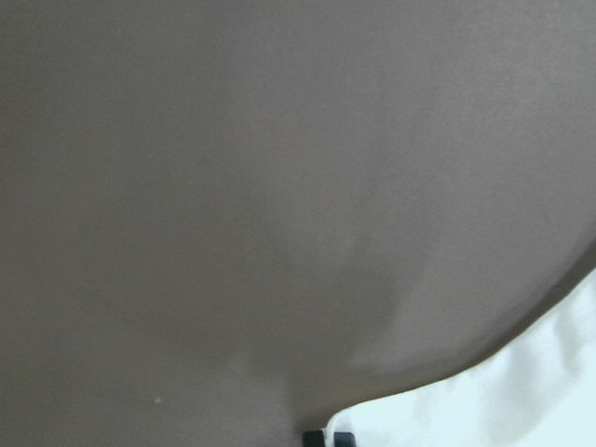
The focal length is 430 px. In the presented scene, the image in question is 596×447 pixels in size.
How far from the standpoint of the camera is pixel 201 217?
16.2 centimetres

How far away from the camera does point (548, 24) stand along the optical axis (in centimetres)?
17.8

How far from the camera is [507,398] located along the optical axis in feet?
0.548

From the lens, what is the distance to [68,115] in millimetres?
158

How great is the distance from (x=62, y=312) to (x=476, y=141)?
0.171 metres

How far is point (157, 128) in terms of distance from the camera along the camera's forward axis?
16.1 cm

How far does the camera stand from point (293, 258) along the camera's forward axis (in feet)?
0.544

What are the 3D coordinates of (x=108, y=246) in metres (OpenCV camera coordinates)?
(-0.070, 0.007, 0.159)

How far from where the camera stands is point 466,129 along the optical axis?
0.571 feet

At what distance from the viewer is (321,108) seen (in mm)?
168

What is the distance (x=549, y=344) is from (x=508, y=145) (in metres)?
0.081

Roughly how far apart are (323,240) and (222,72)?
7.5 centimetres

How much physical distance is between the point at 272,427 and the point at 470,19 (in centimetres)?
17.9

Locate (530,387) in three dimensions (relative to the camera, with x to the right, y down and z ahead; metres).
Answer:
(0.090, 0.063, 0.168)

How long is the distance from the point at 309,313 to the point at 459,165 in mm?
84

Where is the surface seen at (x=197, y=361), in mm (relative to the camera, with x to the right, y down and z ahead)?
(-37, 51, 162)

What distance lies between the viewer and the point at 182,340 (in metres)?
0.161
